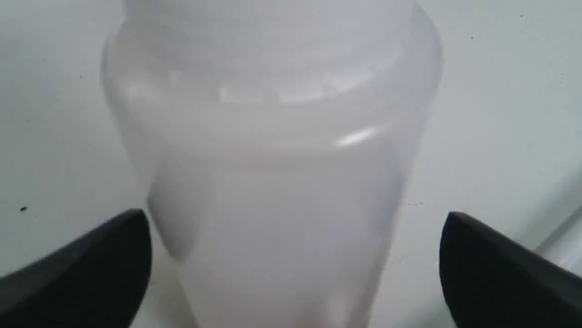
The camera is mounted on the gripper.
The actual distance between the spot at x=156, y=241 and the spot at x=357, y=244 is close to 0.100 meters.
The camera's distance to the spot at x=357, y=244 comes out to 0.210 meters.
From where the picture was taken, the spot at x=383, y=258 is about 0.203 meters away.
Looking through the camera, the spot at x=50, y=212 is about 0.209 meters away.
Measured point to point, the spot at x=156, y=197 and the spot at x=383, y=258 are 0.124 meters apart.
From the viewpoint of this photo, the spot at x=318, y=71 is 0.311 meters away.
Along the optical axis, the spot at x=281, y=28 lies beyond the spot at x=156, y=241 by 0.151 meters.
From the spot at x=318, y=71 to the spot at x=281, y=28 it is 0.067 meters.
